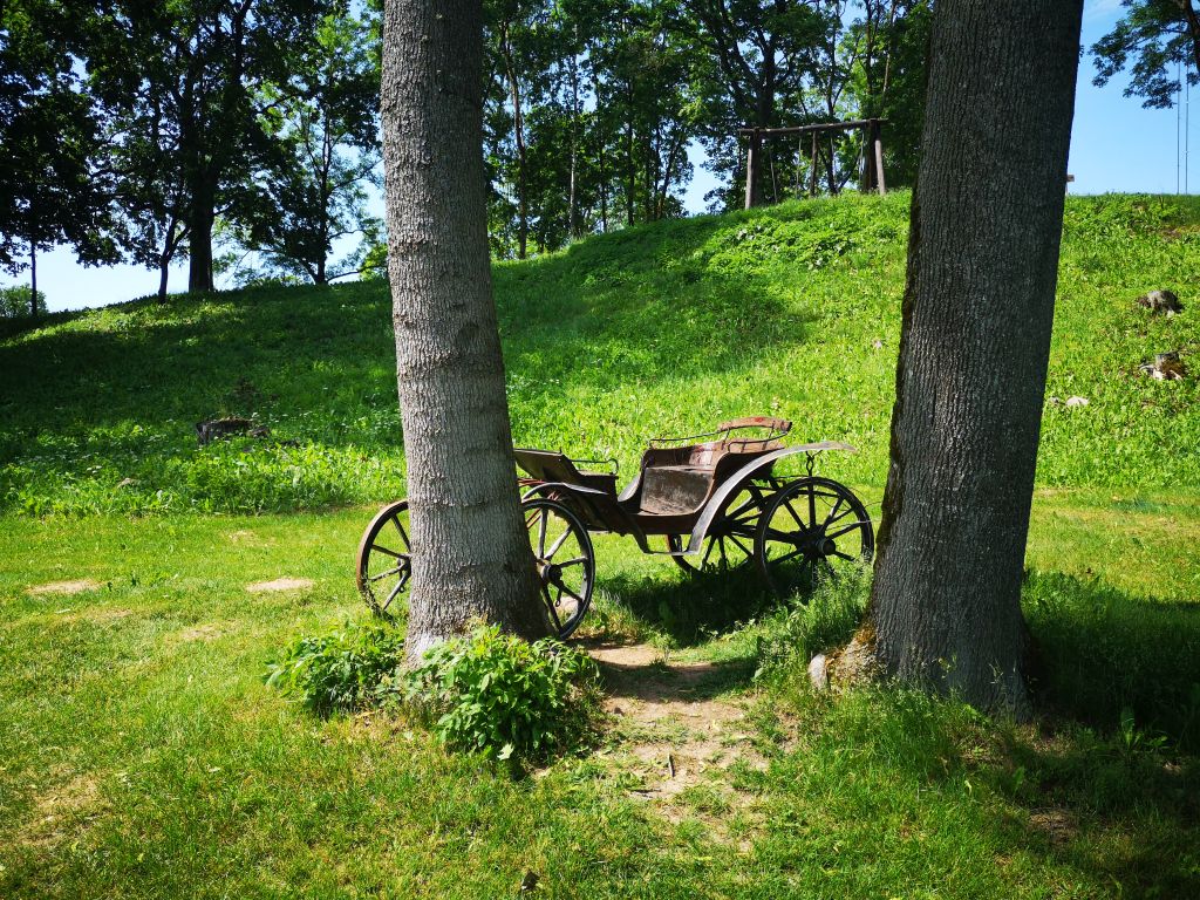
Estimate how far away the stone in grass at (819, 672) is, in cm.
418.8
